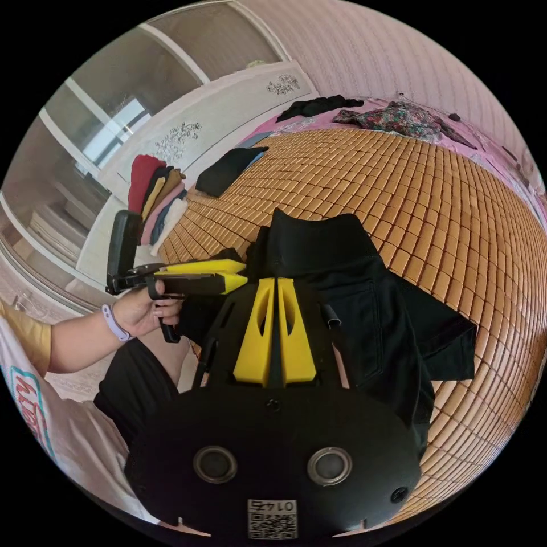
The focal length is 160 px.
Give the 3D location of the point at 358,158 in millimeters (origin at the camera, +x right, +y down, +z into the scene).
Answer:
(203, -292, 289)

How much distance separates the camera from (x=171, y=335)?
20.1 cm

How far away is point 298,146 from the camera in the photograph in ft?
1.44

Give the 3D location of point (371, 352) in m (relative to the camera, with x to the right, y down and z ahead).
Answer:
(0.106, 0.078, 0.144)

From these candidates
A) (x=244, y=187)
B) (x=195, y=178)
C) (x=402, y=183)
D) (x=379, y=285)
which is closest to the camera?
(x=379, y=285)

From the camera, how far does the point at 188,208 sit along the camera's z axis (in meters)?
0.61

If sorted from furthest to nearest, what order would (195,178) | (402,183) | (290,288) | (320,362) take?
1. (195,178)
2. (402,183)
3. (290,288)
4. (320,362)

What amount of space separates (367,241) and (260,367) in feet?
0.69

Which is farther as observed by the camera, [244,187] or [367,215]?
[244,187]

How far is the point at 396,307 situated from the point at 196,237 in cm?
48.6

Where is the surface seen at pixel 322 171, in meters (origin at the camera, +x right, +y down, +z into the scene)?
(0.113, -0.252, 0.312)

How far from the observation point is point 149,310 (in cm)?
17.4

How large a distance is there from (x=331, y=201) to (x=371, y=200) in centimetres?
7.4

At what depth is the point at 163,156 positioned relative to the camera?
612mm

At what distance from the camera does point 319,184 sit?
0.30m

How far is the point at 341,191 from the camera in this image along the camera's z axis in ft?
0.87

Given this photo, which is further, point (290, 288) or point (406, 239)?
point (406, 239)

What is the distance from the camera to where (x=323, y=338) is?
0.236ft

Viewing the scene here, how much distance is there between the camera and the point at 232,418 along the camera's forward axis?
3.9 centimetres

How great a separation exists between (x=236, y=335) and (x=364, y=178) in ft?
1.17

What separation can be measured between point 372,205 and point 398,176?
0.11 meters

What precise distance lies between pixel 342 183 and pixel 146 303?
1.275ft

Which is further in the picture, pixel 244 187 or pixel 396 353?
pixel 244 187
